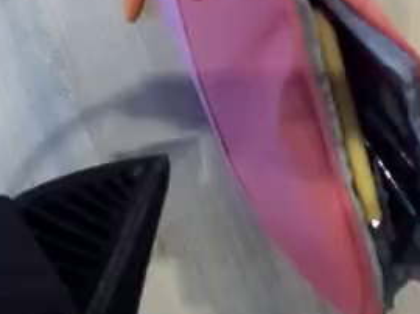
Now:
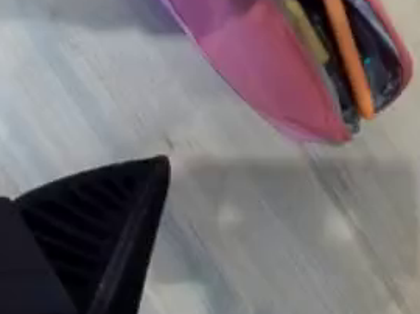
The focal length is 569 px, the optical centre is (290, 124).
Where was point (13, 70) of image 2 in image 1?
out of view
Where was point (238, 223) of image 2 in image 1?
out of view
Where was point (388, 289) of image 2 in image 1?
out of view
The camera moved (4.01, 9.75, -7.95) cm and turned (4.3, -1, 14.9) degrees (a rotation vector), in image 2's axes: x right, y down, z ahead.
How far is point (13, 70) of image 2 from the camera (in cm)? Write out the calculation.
In image 1: out of view, so can't triangulate
Depth by eye ≈ 39.0 cm
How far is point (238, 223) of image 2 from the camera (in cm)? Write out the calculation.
In image 1: out of view, so can't triangulate
Depth by eye ≈ 40.7 cm
